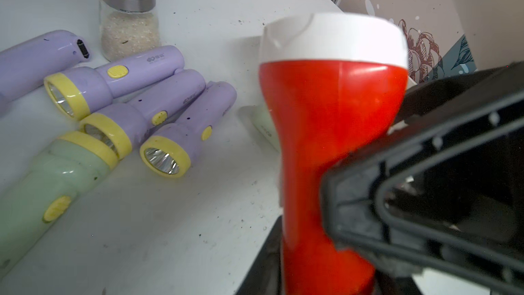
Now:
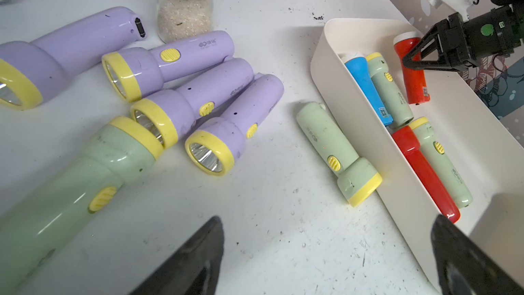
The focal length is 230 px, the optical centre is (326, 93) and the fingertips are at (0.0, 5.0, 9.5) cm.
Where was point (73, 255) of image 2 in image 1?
[32, 265]
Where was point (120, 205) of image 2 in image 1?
[77, 213]
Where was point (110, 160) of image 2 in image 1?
[63, 172]
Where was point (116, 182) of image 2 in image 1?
[70, 191]
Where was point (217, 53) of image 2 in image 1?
[167, 66]
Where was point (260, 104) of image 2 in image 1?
[213, 108]
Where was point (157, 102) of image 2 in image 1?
[107, 115]
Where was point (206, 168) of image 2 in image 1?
[163, 171]
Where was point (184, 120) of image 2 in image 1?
[137, 130]
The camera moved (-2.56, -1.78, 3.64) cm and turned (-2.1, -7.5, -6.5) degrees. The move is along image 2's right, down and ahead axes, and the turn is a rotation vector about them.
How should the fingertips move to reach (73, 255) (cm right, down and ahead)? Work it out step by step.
Match in image 1: (32, 265)
Lens distortion: small
Without the rotation = (32, 265) rotated by (2.1, 7.5, 6.5) degrees = (92, 203)
Disparity in y = 203 - 255 = -52 px
Pixels from centre = 203 - 93 = 110 px
Depth = (focal length * move down - pixels from centre * move ahead) / disparity = (230 * (-1.78) - 110 * 3.64) / (-52) = (-409.4 - 400.4) / (-52) = -809.8 / (-52) = 15.6 cm
Right of the camera: about -17.2 cm
Down from the camera: about 10.3 cm
From the fingertips = (right, down, depth) - fingertips = (-17.2, 10.3, 15.6) - (0.0, 5.0, 9.5) = (-17.2, 5.3, 6.1) cm
Is that point where the fingertips would close? no
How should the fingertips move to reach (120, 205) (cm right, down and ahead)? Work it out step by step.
Match in image 1: (77, 213)
Lens distortion: small
Without the rotation = (77, 213) rotated by (2.1, 7.5, 6.5) degrees = (128, 166)
Disparity in y = 166 - 205 = -39 px
Pixels from centre = 166 - 93 = 73 px
Depth = (focal length * move down - pixels from centre * move ahead) / disparity = (230 * (-1.78) - 73 * 3.64) / (-39) = (-409.4 - 265.72) / (-39) = -675.12 / (-39) = 17.3 cm
Right of the camera: about -15.5 cm
Down from the camera: about 7.9 cm
From the fingertips = (right, down, depth) - fingertips = (-15.5, 7.9, 17.3) - (0.0, 5.0, 9.5) = (-15.5, 2.9, 7.8) cm
Is that point where the fingertips would close? no
